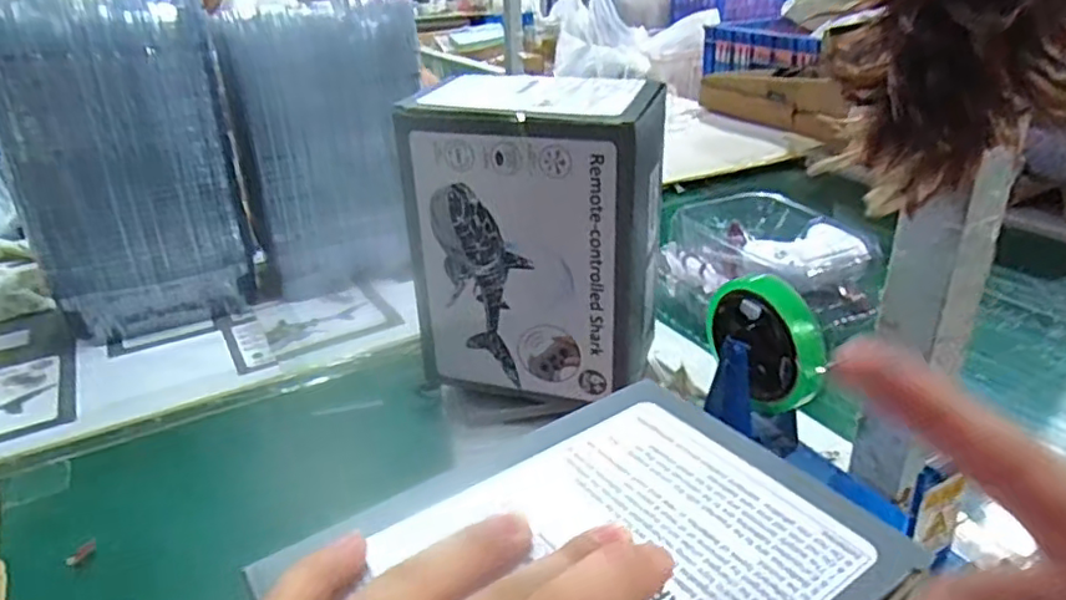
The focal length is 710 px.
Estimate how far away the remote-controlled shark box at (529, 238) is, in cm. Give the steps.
Edges: (529, 75), (529, 396)
Physical size ≈ 21.6 cm
Apparent size = 396 - 75 = 321 px
Depth = focal length × physical size / apparent size = 710 × 21.6 / 321 = 47.8 cm
